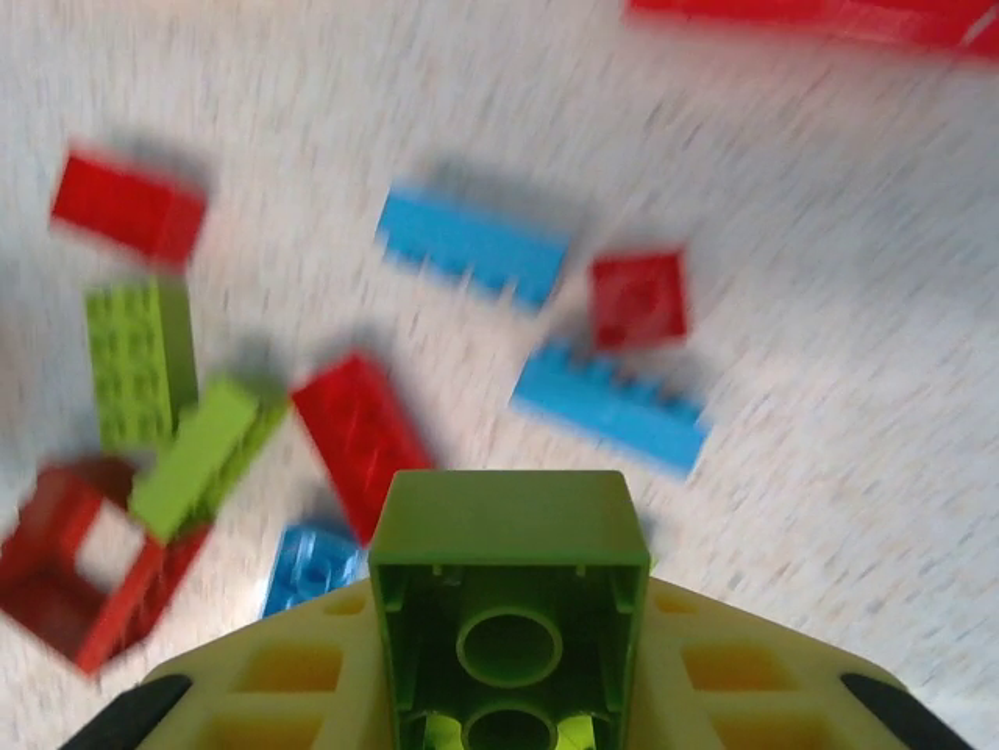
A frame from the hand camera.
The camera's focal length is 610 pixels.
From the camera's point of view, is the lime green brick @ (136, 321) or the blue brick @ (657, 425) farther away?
The lime green brick is the farther one.
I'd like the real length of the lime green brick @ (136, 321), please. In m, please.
Roughly 0.063 metres.
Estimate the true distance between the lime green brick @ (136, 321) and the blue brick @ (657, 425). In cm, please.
Close to 19.8 centimetres.
